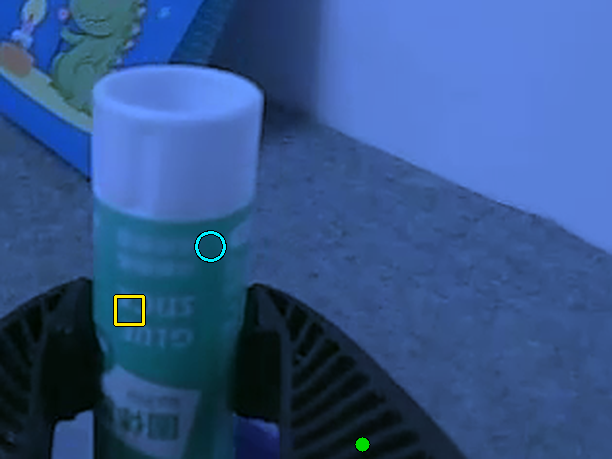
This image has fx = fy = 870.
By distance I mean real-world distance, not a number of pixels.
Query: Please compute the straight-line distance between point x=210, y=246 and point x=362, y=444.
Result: about 3.0 centimetres
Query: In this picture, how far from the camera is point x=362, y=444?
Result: about 9.7 centimetres
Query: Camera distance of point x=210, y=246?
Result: about 11.0 centimetres
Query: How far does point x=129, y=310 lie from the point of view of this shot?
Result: about 11.4 centimetres
